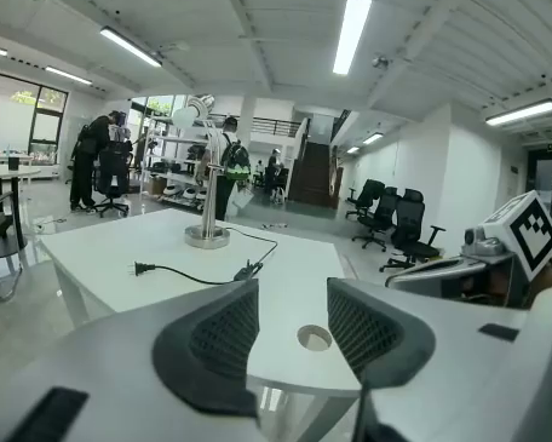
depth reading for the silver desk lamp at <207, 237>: 0.56 m
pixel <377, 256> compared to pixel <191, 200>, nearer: Pixel <377, 256>
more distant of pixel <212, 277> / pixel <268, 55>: Pixel <268, 55>
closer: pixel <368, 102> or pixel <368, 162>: Pixel <368, 102>
